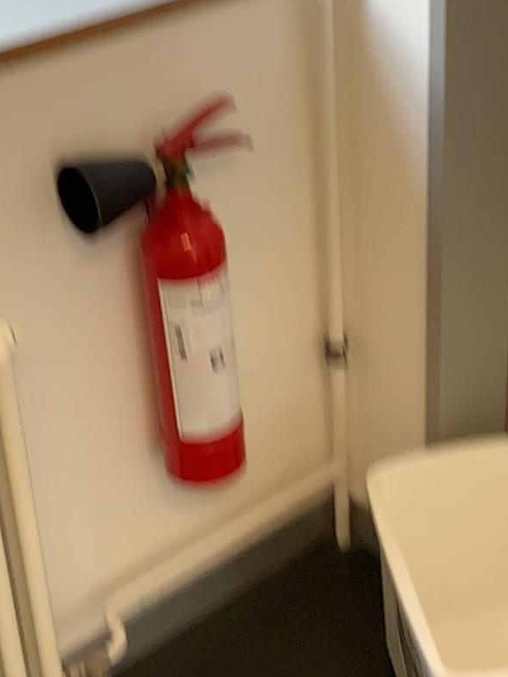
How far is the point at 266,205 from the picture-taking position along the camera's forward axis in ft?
6.23

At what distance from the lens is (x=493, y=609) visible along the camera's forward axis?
203 centimetres

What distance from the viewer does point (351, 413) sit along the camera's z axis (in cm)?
213

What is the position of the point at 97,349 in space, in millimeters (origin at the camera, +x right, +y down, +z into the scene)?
(-199, 12, 1793)

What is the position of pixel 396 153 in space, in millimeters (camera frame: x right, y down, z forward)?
(187, -242, 1797)

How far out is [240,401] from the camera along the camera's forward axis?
79.5 inches

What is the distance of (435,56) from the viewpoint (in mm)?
1639

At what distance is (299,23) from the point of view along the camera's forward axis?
178cm

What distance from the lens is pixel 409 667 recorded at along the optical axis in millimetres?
1694

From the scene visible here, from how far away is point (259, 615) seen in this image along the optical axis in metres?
2.11

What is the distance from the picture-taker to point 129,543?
200 cm
